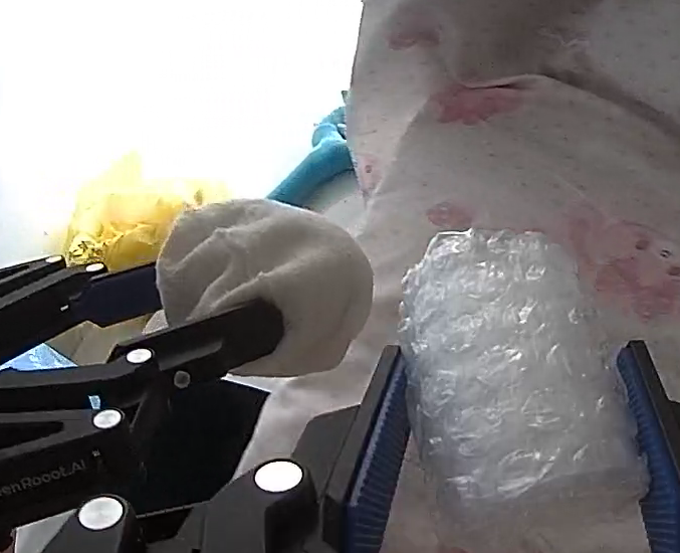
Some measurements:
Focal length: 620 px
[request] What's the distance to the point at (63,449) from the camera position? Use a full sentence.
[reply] Measured from the camera, the point at (63,449) is 5.0 inches away.
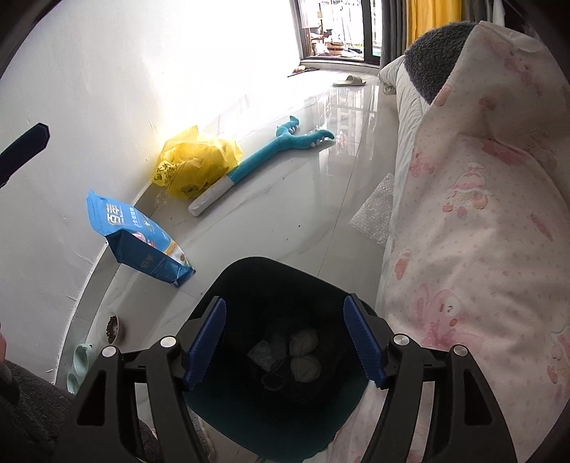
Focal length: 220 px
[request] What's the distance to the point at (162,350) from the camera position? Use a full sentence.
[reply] Measured from the camera, the point at (162,350) is 2.6 inches away.
